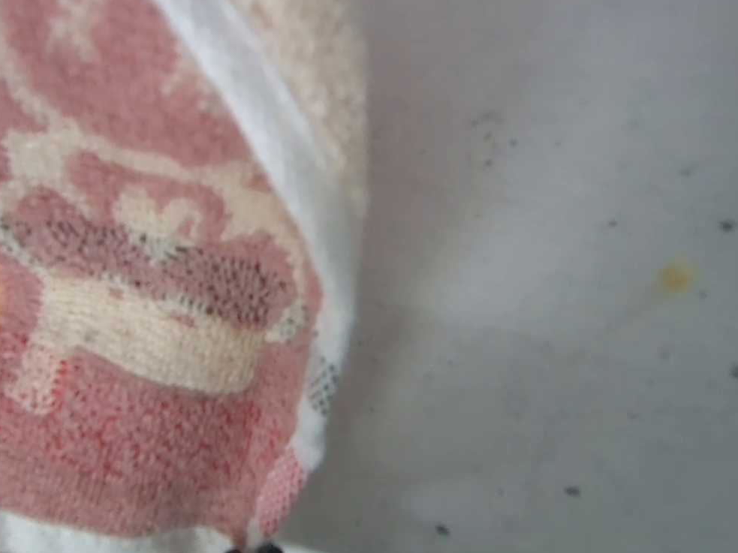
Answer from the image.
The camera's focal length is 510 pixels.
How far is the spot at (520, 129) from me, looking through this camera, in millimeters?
The spot at (520, 129) sits 89 mm from the camera.
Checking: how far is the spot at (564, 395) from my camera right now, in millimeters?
Along the camera's viewing axis, the spot at (564, 395) is 94 mm out.
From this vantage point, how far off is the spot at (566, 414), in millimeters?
Looking through the camera, the spot at (566, 414) is about 94 mm away.
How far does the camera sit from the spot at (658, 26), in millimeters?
The z-distance from the camera to the spot at (658, 26) is 86 mm.
